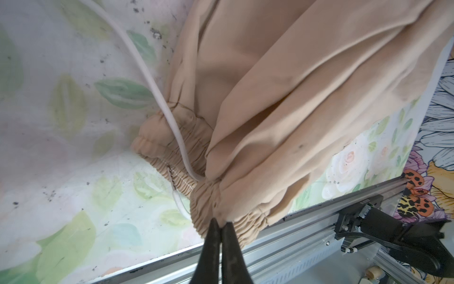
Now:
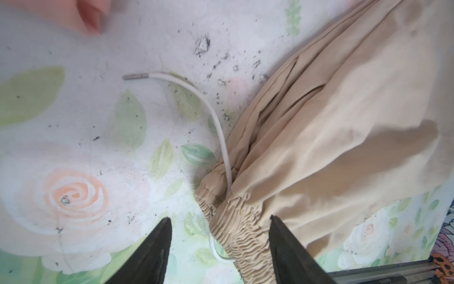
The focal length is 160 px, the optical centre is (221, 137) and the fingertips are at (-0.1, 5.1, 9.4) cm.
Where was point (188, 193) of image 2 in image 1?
[128, 148]
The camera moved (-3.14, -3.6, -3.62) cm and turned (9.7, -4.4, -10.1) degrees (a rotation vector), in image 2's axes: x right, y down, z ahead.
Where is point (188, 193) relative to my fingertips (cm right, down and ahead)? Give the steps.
Match in image 1: (128, 148)
Lens distortion: small
Corrected for the turn = (128, 148) rotated by (-9.7, 4.4, 10.1) degrees = (139, 159)
Parallax in x = 139 - 188 = -49 px
Pixels from centre = 139 - 221 = -82 px
Depth = (focal length · move right - pixels from centre · move ahead) / parallax = (160 · (-3.14) - (-82) · (-3.62)) / (-49) = (-502.4 - 296.84) / (-49) = -799.24 / (-49) = 16.3 cm
Right of the camera ≈ -3.4 cm
Down from the camera ≈ 5.4 cm
Offset = (right, down, depth) - fingertips = (-3.4, 5.4, 16.3) - (-0.1, 5.1, 9.4) = (-3.3, 0.3, 6.9) cm
Between the fingers? no
